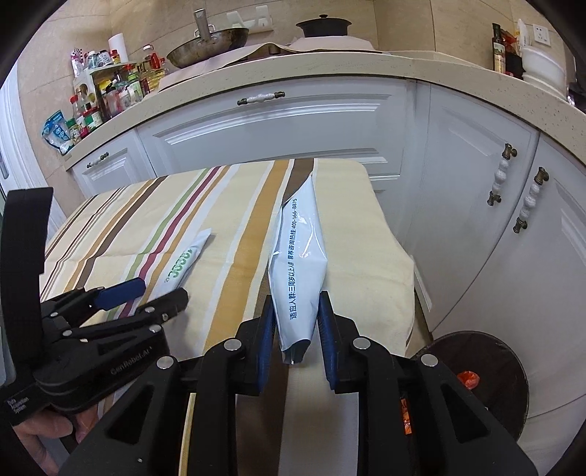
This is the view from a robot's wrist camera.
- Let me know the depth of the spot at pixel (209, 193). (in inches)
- 11.3 inches.
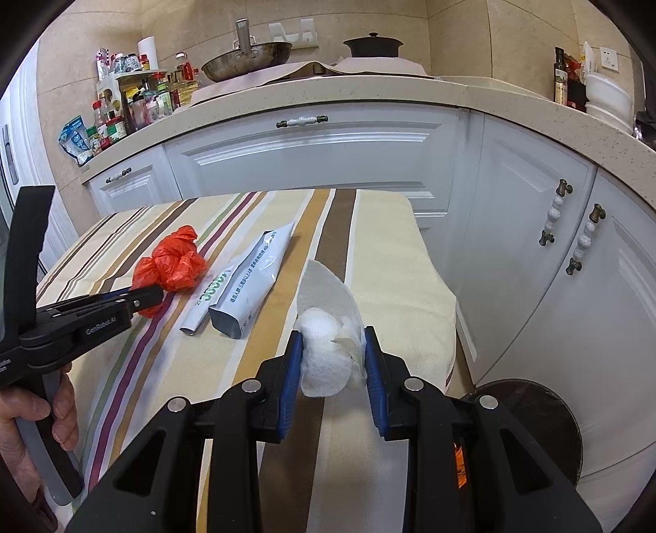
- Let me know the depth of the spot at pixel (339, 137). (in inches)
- 20.8 inches.
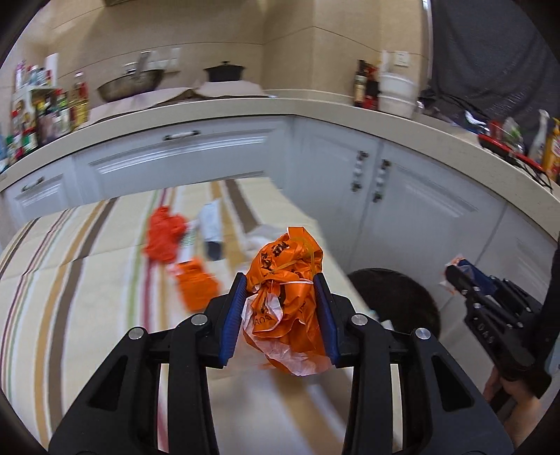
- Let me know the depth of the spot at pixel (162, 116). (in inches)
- 19.9 inches.
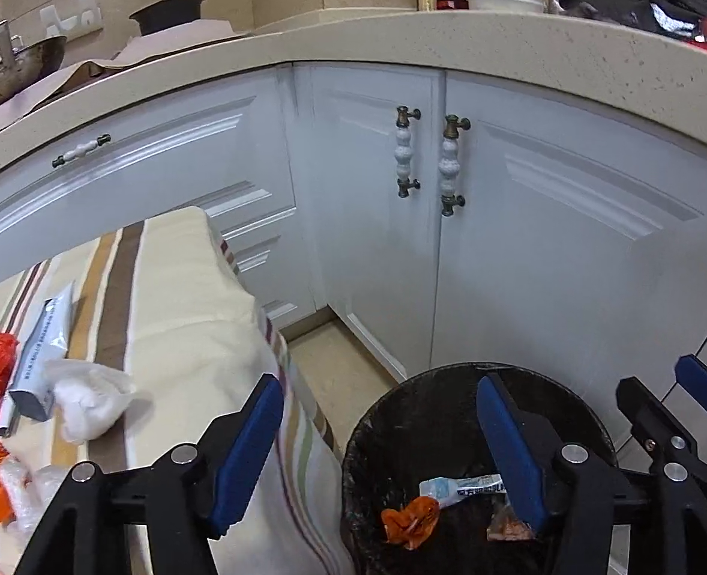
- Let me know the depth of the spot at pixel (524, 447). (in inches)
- 3.0 inches.
